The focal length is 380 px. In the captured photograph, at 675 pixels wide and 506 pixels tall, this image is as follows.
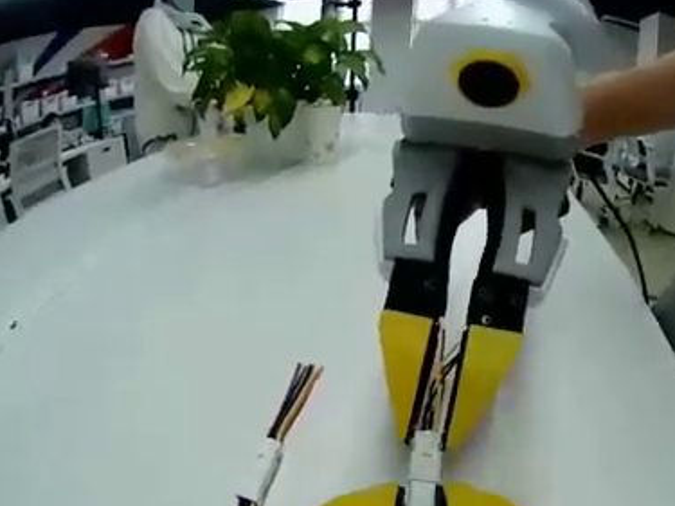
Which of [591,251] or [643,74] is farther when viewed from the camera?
[591,251]

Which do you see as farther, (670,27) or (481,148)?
(670,27)

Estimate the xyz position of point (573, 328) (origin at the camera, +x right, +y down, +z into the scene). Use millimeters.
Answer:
(172, 53, 236)

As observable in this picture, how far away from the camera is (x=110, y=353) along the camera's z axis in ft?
0.790

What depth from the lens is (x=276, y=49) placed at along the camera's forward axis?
597 millimetres

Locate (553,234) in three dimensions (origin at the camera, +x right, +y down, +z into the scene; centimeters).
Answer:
(8.8, -1.0, 13.8)

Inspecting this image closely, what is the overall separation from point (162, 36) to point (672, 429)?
1.673 meters

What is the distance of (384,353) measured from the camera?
0.136 m

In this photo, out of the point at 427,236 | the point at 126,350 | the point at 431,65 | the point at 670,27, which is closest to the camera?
the point at 431,65

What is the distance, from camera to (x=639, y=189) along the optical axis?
277.8cm

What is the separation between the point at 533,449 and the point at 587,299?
0.178 m

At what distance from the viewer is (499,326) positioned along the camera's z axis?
127mm

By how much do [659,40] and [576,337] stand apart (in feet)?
16.880

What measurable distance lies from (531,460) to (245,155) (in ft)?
2.165

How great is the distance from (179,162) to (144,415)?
604 mm

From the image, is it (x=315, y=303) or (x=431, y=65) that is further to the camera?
(x=315, y=303)

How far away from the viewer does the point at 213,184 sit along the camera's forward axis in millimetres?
649

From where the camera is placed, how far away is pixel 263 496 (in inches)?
5.60

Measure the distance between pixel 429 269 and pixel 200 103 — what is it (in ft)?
2.429

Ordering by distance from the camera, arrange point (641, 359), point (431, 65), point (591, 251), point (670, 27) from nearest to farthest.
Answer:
1. point (431, 65)
2. point (641, 359)
3. point (591, 251)
4. point (670, 27)

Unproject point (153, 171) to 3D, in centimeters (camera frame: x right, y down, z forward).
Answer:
(-46.6, -21.1, 85.9)

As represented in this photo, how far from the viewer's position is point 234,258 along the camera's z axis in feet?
1.198

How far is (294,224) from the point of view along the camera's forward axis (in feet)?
1.435
